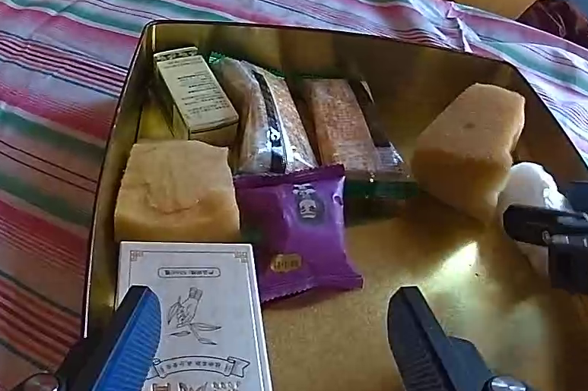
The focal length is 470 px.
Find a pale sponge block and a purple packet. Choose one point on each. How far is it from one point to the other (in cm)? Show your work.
Pale sponge block: at (462, 155), depth ≈ 23.9 cm
Purple packet: at (293, 227), depth ≈ 21.0 cm
Offset across the image ≈ 9.9 cm
Depth offset = 23.9 - 21.0 = 2.9 cm
Distance = √(offset across the image² + depth offset²) = √(9.9² + 2.9²) = 10.3 cm
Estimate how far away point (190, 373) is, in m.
0.140
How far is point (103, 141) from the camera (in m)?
0.276
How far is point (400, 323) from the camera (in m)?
0.105
